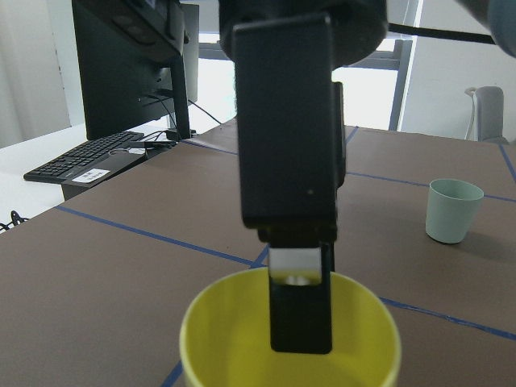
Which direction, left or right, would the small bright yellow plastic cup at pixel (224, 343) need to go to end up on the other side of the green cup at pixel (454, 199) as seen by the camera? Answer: right
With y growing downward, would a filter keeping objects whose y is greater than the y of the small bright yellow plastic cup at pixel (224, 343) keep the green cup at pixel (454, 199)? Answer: no
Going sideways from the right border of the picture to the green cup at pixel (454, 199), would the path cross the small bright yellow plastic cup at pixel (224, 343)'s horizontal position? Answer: no
